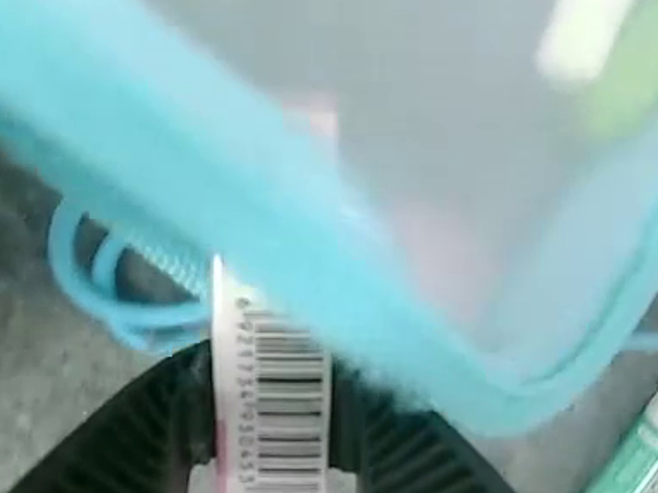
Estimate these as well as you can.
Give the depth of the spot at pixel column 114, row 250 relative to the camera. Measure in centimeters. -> 18.8cm.
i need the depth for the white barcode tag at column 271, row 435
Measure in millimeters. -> 117mm.
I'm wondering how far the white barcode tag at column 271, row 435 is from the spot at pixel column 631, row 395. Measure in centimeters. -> 12.8cm.
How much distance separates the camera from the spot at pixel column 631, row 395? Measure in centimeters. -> 20.8cm.
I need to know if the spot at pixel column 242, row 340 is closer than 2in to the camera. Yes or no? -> No.
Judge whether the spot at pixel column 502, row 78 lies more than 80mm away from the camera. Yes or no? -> Yes.
